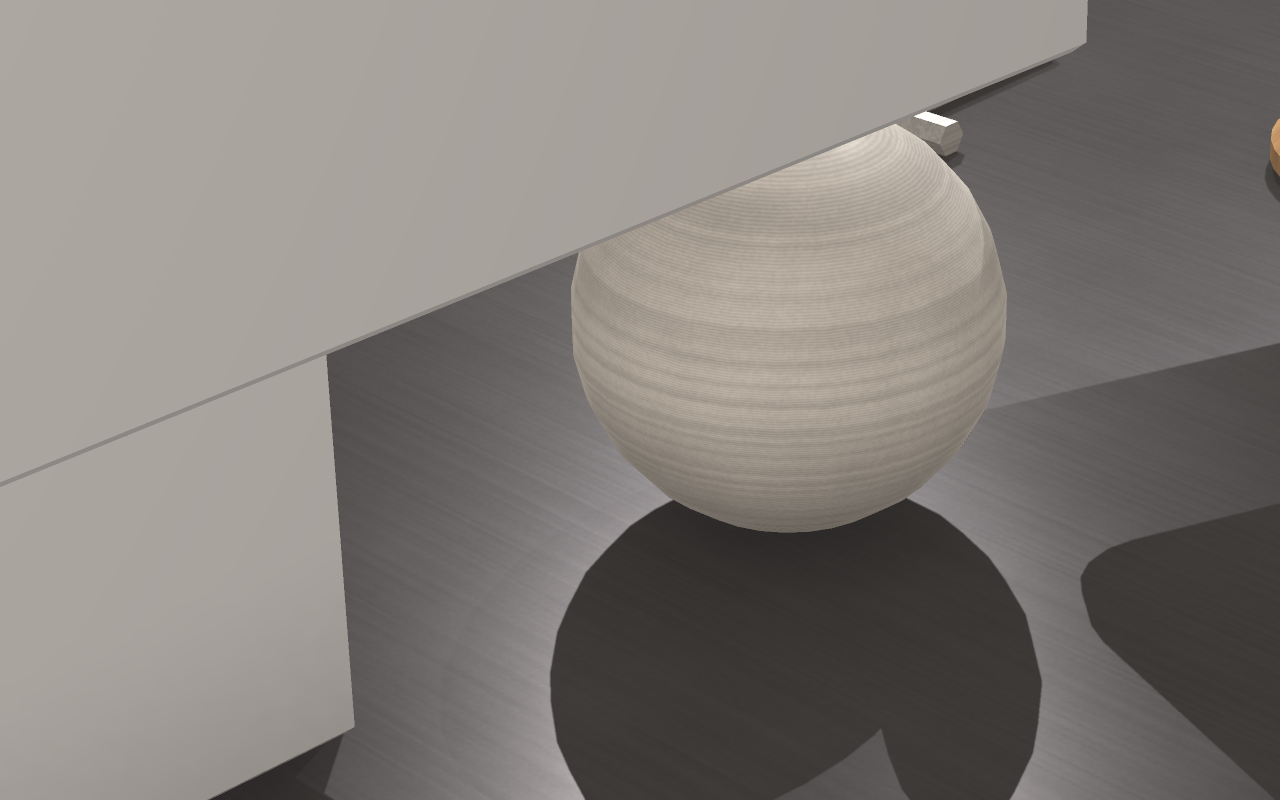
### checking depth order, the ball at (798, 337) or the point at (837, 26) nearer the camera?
The point at (837, 26)

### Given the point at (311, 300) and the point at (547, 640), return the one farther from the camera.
The point at (547, 640)

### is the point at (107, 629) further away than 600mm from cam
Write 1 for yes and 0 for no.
0

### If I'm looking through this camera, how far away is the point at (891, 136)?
Approx. 528mm

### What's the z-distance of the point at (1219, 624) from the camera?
Approx. 521mm

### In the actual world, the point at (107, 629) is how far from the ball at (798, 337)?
Approx. 117mm

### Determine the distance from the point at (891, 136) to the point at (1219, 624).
Approx. 90mm

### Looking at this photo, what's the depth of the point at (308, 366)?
Approx. 461mm

